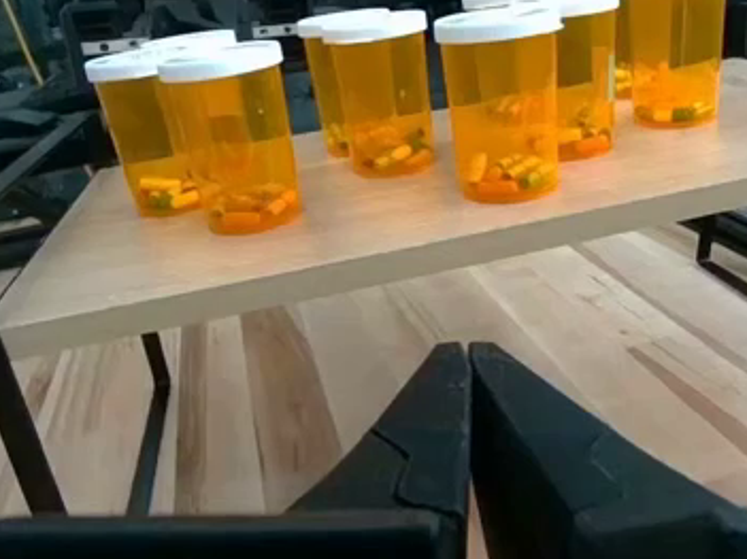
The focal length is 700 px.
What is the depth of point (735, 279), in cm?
47.2
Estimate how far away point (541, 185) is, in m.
0.258
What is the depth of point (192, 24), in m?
0.498
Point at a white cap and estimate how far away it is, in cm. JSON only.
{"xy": [233, 60], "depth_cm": 23.6}
